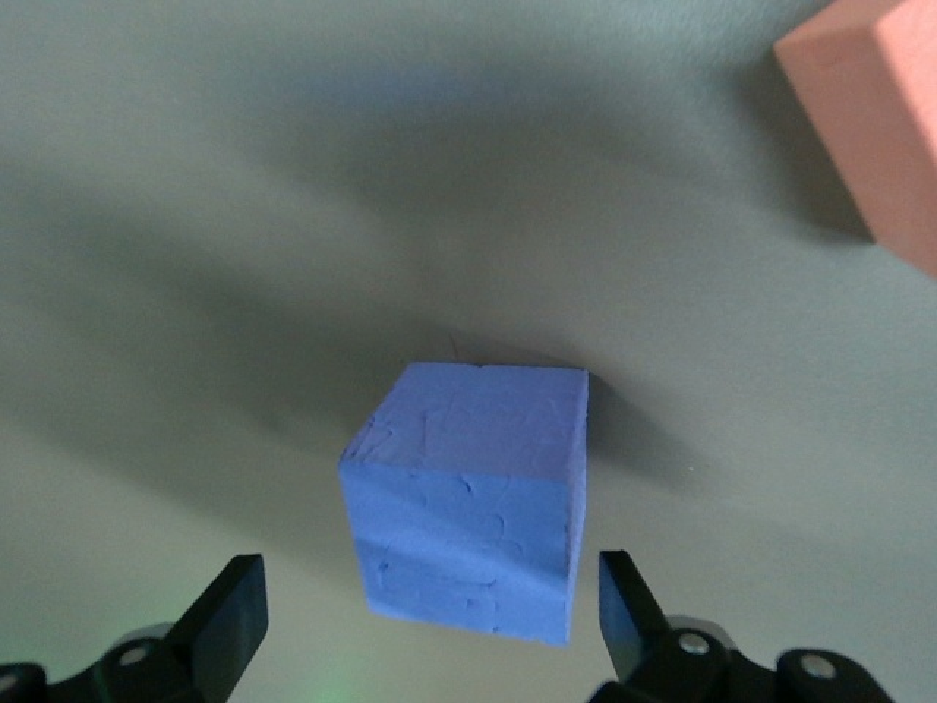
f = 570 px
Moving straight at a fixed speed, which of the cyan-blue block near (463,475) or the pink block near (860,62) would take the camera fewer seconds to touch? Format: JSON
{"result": "the pink block"}
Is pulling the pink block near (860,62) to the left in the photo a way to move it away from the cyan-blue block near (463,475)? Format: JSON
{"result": "no"}
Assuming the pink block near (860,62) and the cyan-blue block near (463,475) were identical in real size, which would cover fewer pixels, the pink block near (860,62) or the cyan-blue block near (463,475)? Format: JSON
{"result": "the cyan-blue block"}
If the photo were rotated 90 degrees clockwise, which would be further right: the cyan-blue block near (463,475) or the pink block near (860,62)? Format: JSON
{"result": "the pink block"}
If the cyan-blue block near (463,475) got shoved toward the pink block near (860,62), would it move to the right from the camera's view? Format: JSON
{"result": "yes"}
